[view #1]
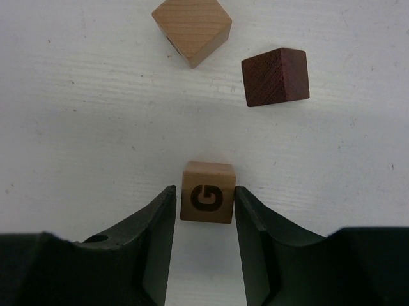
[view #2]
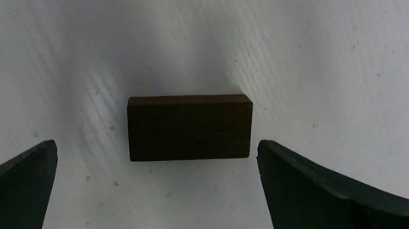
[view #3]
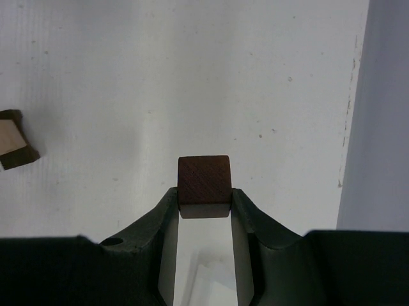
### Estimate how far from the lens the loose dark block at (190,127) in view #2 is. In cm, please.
16.0 centimeters.

